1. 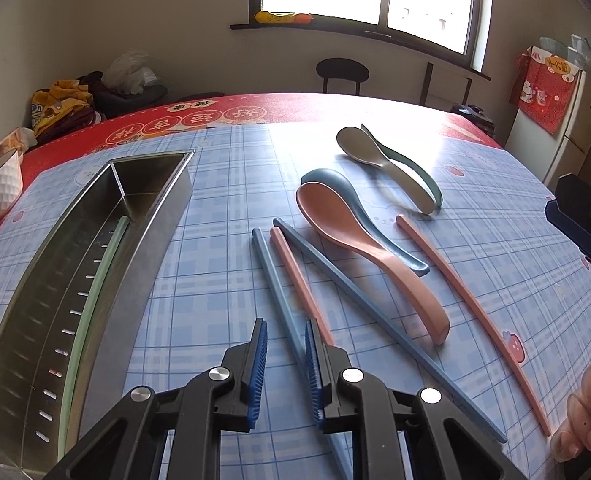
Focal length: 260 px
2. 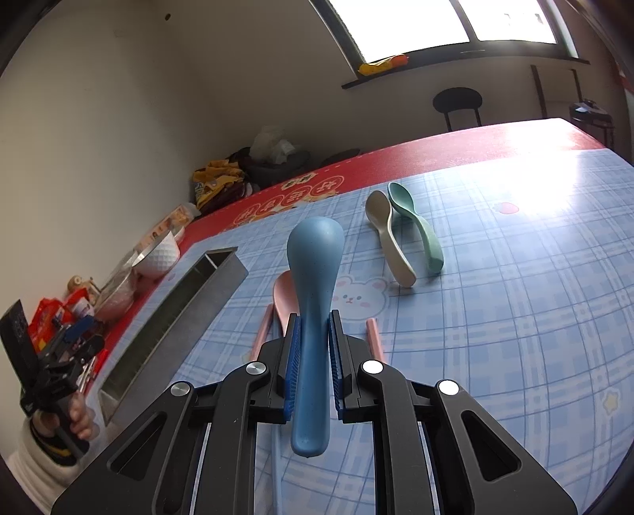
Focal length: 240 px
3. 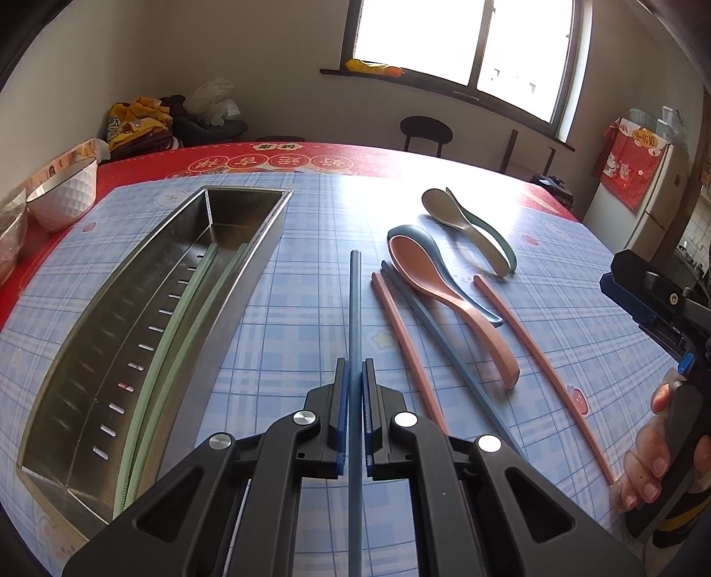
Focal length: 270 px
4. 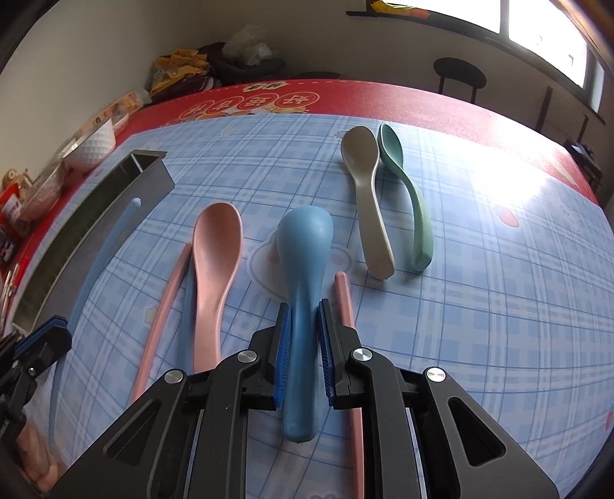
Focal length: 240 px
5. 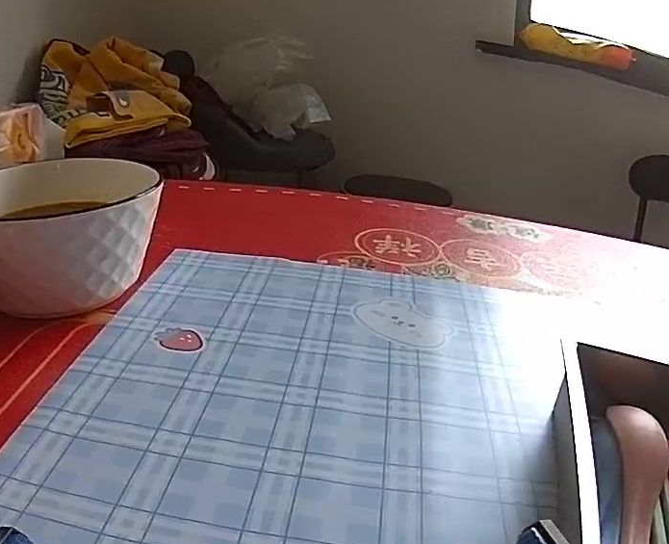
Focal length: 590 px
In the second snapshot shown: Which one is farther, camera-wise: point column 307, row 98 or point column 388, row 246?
Point column 307, row 98

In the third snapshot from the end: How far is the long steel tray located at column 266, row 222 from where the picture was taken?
18 centimeters

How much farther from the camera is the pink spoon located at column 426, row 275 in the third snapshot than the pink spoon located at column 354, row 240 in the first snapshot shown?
4 centimeters

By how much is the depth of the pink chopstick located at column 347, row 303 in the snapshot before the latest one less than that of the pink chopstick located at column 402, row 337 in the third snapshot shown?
4 centimeters

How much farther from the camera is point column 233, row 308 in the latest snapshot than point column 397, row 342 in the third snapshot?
19 centimeters

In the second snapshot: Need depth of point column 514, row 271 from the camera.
14 centimeters

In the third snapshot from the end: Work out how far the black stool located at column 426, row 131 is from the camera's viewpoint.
105 centimeters

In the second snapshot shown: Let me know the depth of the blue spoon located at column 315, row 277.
13 centimeters

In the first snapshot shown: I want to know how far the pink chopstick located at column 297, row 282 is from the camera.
16 centimeters

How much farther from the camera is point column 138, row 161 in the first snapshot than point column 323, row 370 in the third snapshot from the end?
5 centimeters

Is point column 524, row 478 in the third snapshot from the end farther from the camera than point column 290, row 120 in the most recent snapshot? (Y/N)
N

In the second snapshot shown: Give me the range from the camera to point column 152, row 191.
89 centimeters

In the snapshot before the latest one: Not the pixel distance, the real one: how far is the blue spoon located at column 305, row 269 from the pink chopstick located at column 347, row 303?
3 centimeters

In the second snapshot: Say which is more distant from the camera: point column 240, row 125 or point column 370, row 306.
Point column 240, row 125

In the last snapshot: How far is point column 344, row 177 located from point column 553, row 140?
49 centimeters

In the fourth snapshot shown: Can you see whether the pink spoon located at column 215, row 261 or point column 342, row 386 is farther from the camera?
The pink spoon located at column 215, row 261

